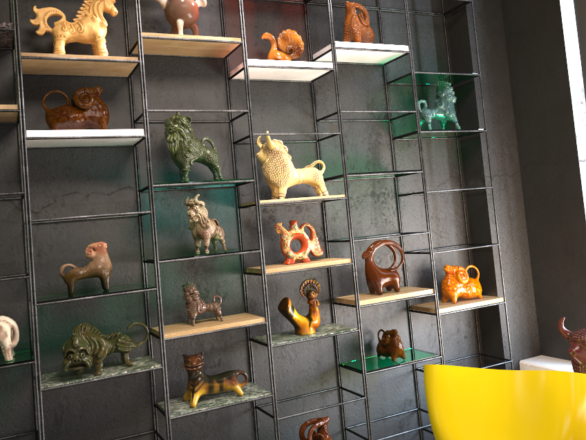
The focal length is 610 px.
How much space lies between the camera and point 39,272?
2755mm

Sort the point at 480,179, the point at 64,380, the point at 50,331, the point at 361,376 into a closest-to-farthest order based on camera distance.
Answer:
the point at 64,380 < the point at 50,331 < the point at 361,376 < the point at 480,179

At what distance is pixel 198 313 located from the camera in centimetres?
289

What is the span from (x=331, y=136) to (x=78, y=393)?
173 cm

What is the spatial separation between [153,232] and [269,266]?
25.6 inches

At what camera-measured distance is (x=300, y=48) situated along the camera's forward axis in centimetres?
320

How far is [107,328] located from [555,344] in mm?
2557

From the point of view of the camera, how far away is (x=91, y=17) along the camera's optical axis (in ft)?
8.90

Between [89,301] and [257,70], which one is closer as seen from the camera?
[89,301]

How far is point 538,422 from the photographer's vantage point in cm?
221

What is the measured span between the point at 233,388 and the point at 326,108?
1.57 meters

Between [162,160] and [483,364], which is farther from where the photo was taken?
[483,364]

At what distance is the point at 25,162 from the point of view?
2.50 meters

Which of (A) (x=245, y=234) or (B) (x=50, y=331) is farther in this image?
(A) (x=245, y=234)

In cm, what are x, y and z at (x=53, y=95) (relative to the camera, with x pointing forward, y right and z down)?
(281, -110, -57)

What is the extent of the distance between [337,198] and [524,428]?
1365 millimetres

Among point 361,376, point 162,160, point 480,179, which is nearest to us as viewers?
point 162,160

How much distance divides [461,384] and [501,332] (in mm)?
1380

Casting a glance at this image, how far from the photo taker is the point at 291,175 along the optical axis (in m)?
3.05

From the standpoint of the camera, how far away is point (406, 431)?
3.22 meters

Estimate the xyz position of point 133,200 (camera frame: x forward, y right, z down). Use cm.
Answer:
(294, -76, -9)

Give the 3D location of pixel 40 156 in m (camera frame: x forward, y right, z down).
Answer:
(2.77, -1.14, -0.29)

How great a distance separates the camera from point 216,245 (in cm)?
311
